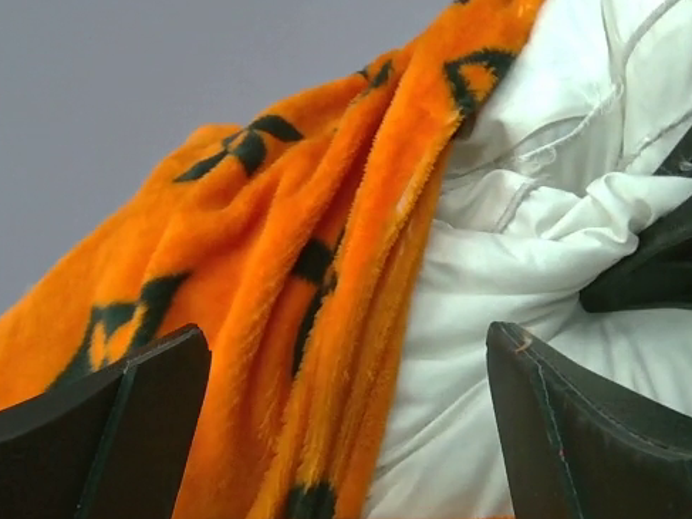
Query: What's the depth of the spot at (151,514) in this frame?
Result: 11.1 cm
Query: What's the distance to the spot at (29,124) from the camera position?
Result: 55.9 cm
Query: More than 6.3 cm between the camera and the spot at (94,496)? Write 1 for yes and 0 for no.
Result: 1
Query: dist the spot at (513,223) to the spot at (29,124)?
Result: 53.9 cm
Query: I'd like to know the distance between the spot at (198,211) and the spot at (94,496).
Result: 11.9 cm
Query: How far does the camera sit from the spot at (513,223)?
Result: 18.3 cm
Query: The spot at (637,93) — depth?
Result: 17.9 cm
